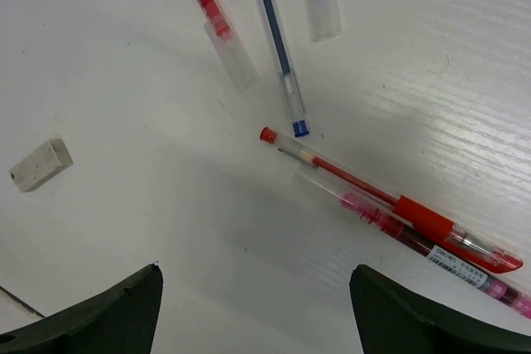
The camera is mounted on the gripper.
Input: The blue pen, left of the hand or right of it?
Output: right
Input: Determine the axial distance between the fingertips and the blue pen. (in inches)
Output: 4.1
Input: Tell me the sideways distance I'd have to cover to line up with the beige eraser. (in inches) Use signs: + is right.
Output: -6.3
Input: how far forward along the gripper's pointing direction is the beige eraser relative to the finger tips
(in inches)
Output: 4.8
